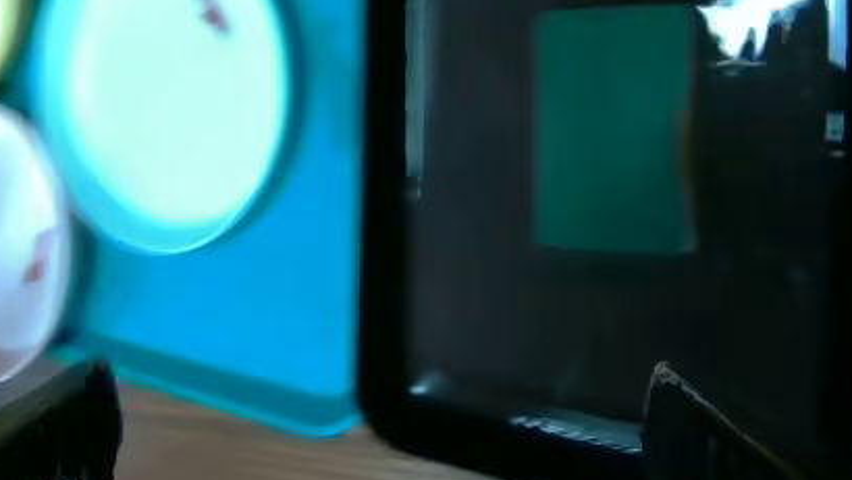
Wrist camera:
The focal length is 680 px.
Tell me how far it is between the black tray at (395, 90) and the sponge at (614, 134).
Around 10.0 cm

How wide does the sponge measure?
Around 5.4 cm

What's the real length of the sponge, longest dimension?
Around 9.1 cm

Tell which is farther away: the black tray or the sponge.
The black tray

